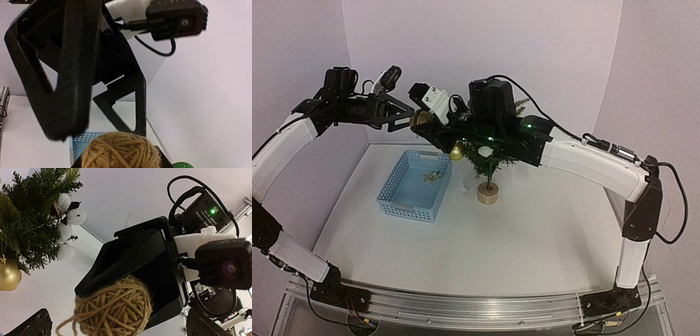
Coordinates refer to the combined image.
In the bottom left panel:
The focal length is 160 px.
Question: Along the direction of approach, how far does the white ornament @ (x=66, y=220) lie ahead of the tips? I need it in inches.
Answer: 7.0 in

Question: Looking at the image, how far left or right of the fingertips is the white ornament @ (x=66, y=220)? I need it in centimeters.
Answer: left by 8.8 cm

